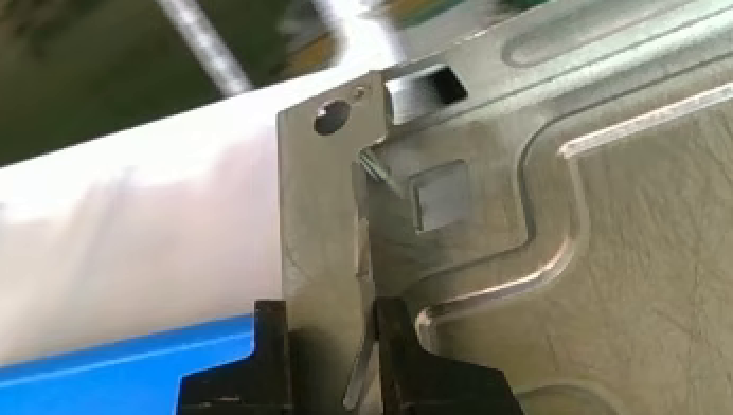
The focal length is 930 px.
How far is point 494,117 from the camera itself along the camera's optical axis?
202 mm

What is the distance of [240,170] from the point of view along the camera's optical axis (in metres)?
0.59

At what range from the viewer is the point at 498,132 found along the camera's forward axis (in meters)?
0.20

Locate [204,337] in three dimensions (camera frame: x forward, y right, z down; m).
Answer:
(0.356, -0.064, 0.051)

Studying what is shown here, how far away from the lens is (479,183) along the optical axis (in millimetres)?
196

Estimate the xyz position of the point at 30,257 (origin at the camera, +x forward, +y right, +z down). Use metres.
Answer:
(0.609, -0.229, 0.033)

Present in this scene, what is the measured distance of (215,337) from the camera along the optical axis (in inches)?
13.94

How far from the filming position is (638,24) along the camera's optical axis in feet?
0.65

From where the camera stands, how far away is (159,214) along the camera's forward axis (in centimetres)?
58.5

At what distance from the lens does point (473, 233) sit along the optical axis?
0.19 meters

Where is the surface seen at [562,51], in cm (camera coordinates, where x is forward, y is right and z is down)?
(20.0, 4.0, -3.1)

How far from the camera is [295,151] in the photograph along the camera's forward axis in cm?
19.3
